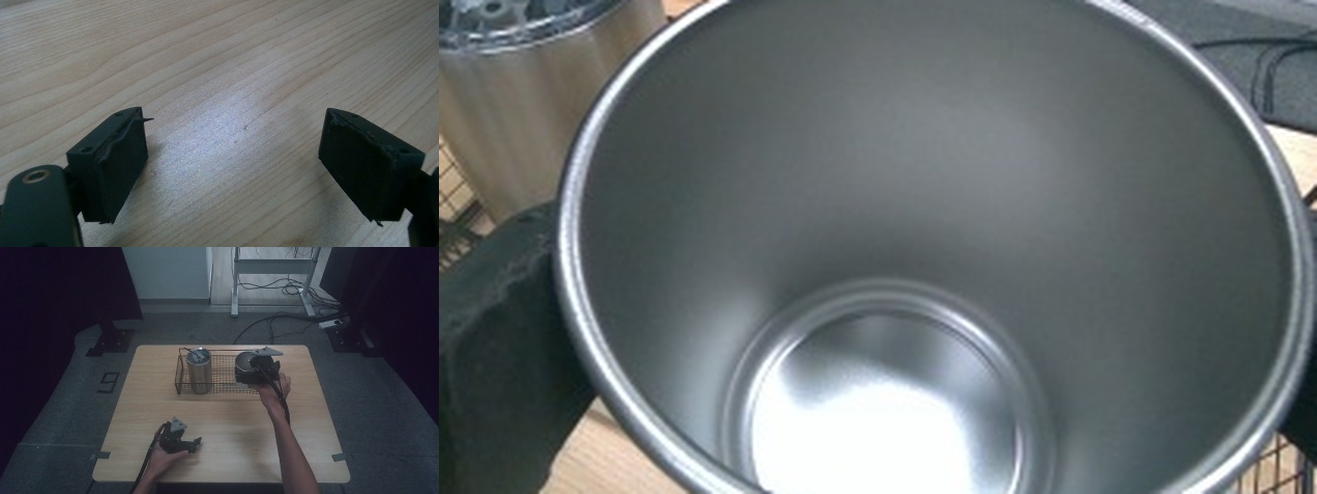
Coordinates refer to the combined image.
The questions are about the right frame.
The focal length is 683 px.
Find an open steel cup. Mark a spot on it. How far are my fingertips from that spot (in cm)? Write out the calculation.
Where the fingertips would meet: at (908, 235), depth ≈ 11.2 cm
Open steel cup: at (930, 245), depth ≈ 12.7 cm
Ahead = object depth - fingertip depth = 12.7 - 11.2 = 1.5 cm
Right of the fingertips ≈ 0.5 cm
Down from the fingertips ≈ 0.3 cm
Total distance = √(ahead² + right² + down²) = √(1.5² + 0.5² + 0.3²) = 1.6 cm
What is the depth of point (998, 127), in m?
0.109
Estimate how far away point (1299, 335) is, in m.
0.069
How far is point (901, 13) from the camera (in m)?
0.101
